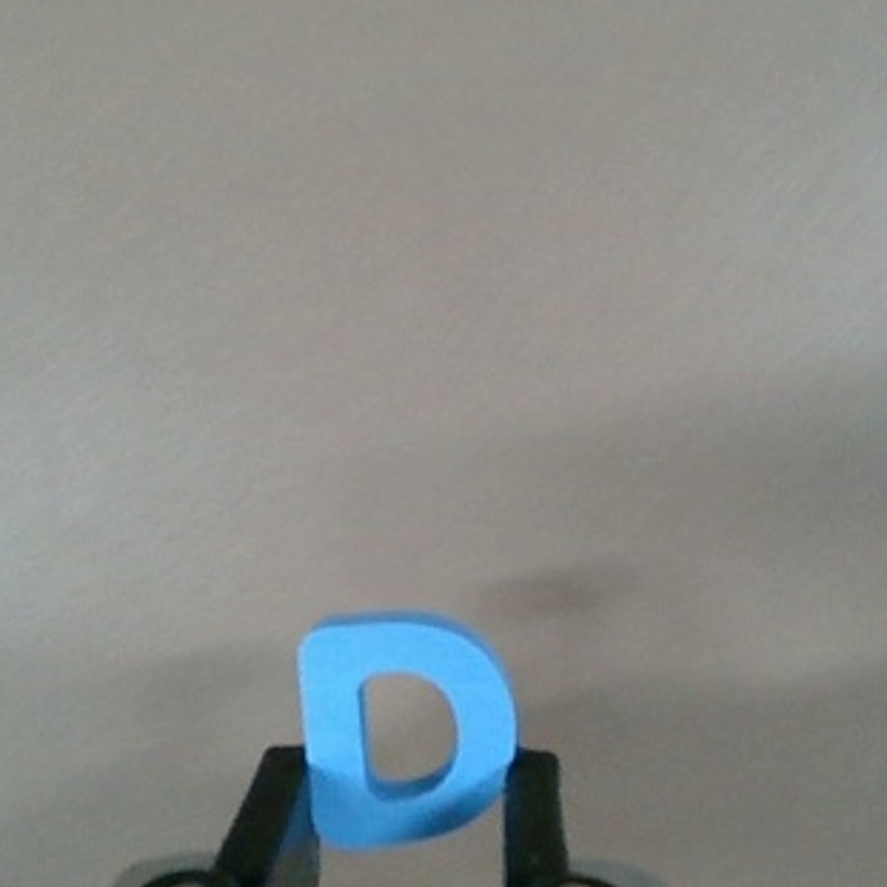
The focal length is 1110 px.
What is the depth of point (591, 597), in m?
0.216
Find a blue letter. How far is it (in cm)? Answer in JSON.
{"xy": [363, 814], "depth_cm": 15.1}
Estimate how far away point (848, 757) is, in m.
0.217
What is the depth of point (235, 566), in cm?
21.3
